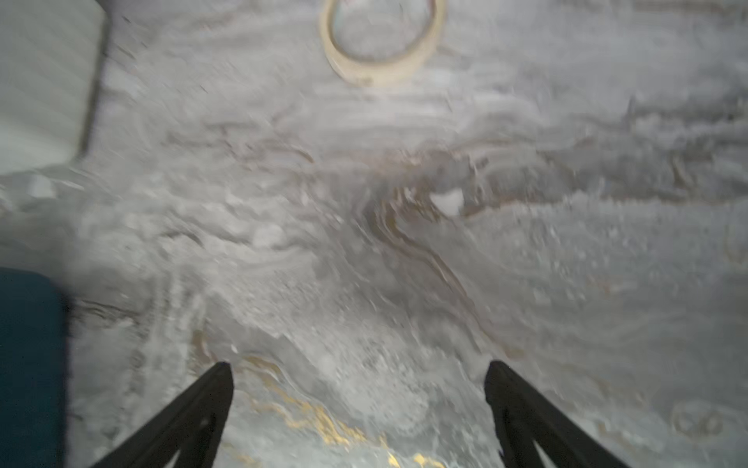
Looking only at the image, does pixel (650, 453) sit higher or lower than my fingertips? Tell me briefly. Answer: Pixel (650, 453) is lower in the image.
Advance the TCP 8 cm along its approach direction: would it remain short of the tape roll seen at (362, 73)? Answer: Yes
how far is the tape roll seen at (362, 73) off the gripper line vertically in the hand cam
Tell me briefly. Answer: Just 9.8 cm up.
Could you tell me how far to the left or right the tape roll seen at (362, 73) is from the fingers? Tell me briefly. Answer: About 0.2 cm to the left.
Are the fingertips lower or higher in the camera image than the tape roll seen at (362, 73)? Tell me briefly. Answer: The fingertips are lower in the camera image.
